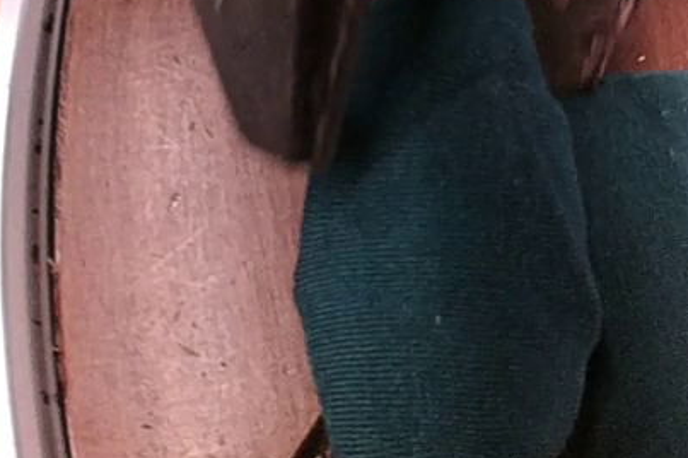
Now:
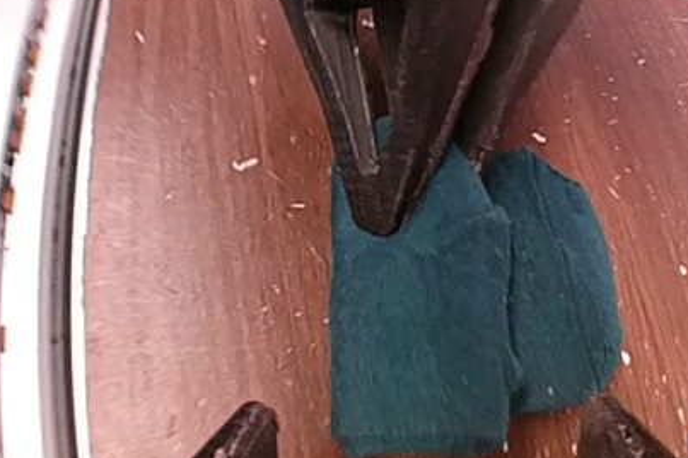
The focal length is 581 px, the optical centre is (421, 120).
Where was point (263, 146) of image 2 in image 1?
hidden
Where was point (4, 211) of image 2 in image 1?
out of view
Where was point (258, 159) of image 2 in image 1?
hidden
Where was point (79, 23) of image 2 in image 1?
out of view
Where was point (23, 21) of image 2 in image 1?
out of view
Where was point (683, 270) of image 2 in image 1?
out of view
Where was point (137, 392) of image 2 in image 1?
out of view
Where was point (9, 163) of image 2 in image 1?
out of view
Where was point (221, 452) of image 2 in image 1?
on the gripper
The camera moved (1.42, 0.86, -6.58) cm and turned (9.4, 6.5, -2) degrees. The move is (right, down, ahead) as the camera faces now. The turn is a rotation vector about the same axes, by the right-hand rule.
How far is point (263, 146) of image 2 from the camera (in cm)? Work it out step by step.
Same point in image 1: hidden, so can't triangulate
Depth ~ 18.1 cm
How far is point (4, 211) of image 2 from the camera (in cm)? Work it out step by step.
Same point in image 1: out of view, so can't triangulate
Depth ~ 14.9 cm
